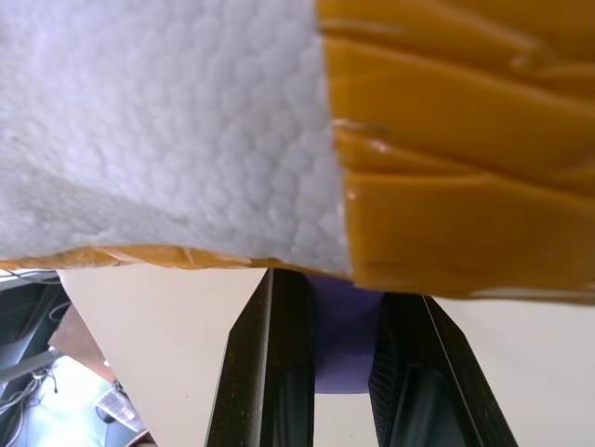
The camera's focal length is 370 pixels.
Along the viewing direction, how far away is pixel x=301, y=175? The distance from the camera to pixel x=301, y=175 comes out to 5.3 cm.
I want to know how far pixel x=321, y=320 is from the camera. Pixel x=321, y=320 has a depth from the camera of 7.6 cm.
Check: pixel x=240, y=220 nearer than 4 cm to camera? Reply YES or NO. NO
